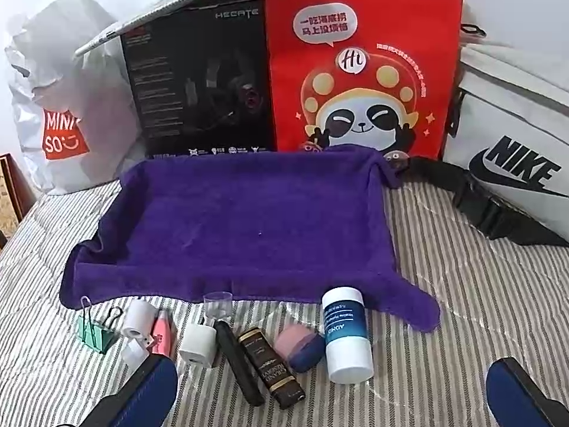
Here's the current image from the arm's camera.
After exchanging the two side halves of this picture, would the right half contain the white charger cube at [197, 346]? yes
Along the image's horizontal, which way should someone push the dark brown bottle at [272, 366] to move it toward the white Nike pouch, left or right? right
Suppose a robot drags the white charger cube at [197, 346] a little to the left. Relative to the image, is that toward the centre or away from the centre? away from the centre
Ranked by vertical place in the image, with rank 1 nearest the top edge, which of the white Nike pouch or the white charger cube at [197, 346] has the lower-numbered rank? the white Nike pouch
